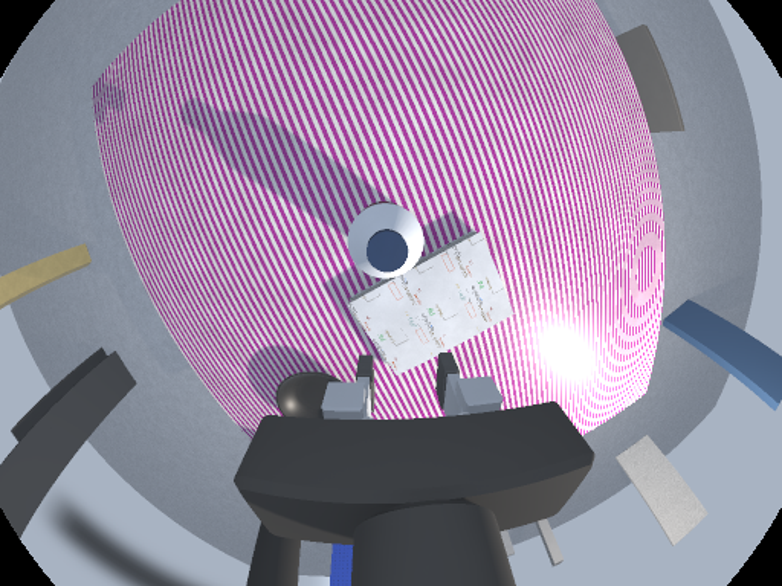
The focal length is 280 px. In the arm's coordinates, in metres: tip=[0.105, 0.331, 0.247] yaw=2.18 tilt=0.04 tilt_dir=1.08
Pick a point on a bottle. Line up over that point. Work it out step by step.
Bottle: pixel (385, 243)
Going straight down, the gripper lands at: (389, 267)
Gap right in the image: about -0.007 m
Gap up in the image: about 0.056 m
Image right, in the arm's axes = (cos(yaw), sin(yaw)) = (cos(2.18), sin(2.18)) = (-0.572, 0.820)
Image up, in the arm's axes = (-sin(yaw), cos(yaw)) = (-0.820, -0.572)
Move = gap right * image right + gap up * image up = -0.007 * (-0.572, 0.820) + 0.056 * (-0.820, -0.572) = (-0.042, -0.038) m
Goal = tip + move = (0.105, 0.331) + (-0.042, -0.038) = (0.063, 0.293) m
Length of the move = sqrt((-0.042)^2 + (-0.038)^2) = 0.057 m
Already lined up (within 0.02 m)? 0.057 >= 0.02, so no
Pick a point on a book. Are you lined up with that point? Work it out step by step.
Book: pixel (434, 304)
Going straight down, the gripper lands at: (389, 267)
Gap right in the image: about 0.055 m
Gap up in the image: about -0.043 m
Image right, in the arm's axes = (cos(yaw), sin(yaw)) = (cos(2.18), sin(2.18)) = (-0.572, 0.820)
Image up, in the arm's axes = (-sin(yaw), cos(yaw)) = (-0.820, -0.572)
Move = gap right * image right + gap up * image up = 0.055 * (-0.572, 0.820) + (-0.043) * (-0.820, -0.572) = (0.004, 0.070) m
Goal = tip + move = (0.105, 0.331) + (0.004, 0.070) = (0.109, 0.401) m
Length of the move = sqrt(0.004^2 + 0.070^2) = 0.070 m
Lined up (within 0.02 m)? 0.070 >= 0.02, so no
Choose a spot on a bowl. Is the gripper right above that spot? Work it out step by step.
Bowl: pixel (303, 394)
Going straight down, the gripper lands at: (389, 267)
Gap right in the image: about -0.143 m
Gap up in the image: about -0.203 m
Image right, in the arm's axes = (cos(yaw), sin(yaw)) = (cos(2.18), sin(2.18)) = (-0.572, 0.820)
Image up, in the arm's axes = (-sin(yaw), cos(yaw)) = (-0.820, -0.572)
Move = gap right * image right + gap up * image up = -0.143 * (-0.572, 0.820) + (-0.203) * (-0.820, -0.572) = (0.248, -0.001) m
Goal = tip + move = (0.105, 0.331) + (0.248, -0.001) = (0.353, 0.330) m
Length of the move = sqrt(0.248^2 + (-0.001)^2) = 0.248 m
Lined up (within 0.02 m)? 0.248 >= 0.02, so no
